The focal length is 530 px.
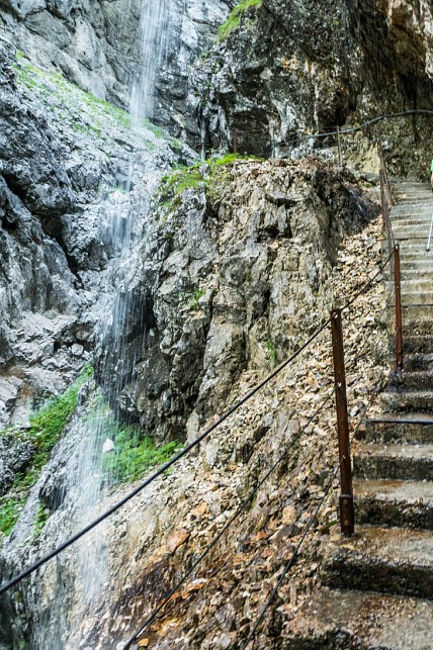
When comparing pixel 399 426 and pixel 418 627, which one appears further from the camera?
pixel 399 426

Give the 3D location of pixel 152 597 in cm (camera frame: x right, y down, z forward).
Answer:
(-58, 262, 582)

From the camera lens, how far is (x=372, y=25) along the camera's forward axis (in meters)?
11.6

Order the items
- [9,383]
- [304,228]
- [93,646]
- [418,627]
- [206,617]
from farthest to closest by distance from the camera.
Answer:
[9,383]
[304,228]
[93,646]
[206,617]
[418,627]

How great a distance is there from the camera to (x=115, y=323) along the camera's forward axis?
9.96m

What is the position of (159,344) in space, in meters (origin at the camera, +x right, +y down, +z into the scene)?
(-0.87, 0.24, 8.78)

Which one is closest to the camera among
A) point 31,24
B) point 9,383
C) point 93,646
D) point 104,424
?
point 93,646

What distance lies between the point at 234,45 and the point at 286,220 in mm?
12811

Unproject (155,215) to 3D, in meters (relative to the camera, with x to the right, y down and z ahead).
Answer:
(-1.10, -2.07, 9.77)

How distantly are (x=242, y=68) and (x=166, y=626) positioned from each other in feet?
56.2

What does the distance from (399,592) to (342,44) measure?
15044 mm

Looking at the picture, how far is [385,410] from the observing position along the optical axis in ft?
15.3

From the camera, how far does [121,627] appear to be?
606cm

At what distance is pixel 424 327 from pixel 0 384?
15670 millimetres

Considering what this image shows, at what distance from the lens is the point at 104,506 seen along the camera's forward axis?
8.24 meters

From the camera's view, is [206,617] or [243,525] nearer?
[206,617]

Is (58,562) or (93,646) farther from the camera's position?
(58,562)

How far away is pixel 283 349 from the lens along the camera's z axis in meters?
7.22

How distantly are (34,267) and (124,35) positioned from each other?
17.9 metres

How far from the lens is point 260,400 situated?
6.75 m

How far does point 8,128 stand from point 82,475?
50.1 feet

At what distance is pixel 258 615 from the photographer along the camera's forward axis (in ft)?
12.3

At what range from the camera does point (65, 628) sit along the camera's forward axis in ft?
25.2
